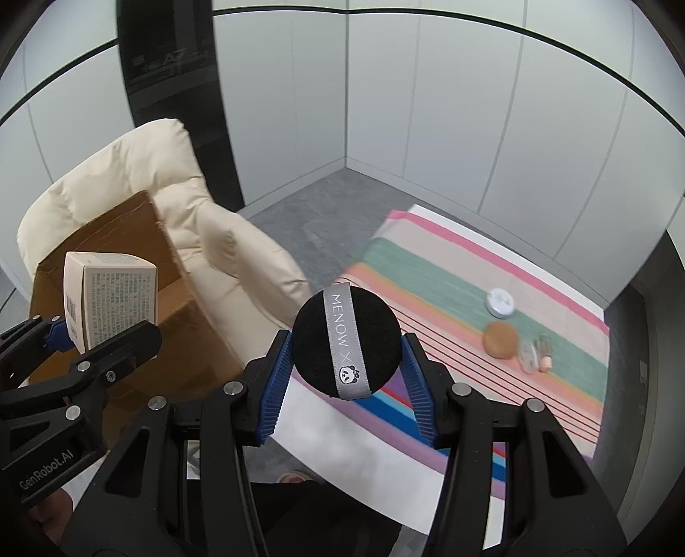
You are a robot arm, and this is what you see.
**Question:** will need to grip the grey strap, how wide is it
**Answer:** From the image, the width of the grey strap is estimated at 0.5 in.

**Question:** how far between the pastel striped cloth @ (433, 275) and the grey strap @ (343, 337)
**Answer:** The 3D distance between the pastel striped cloth @ (433, 275) and the grey strap @ (343, 337) comes to 14.7 in.

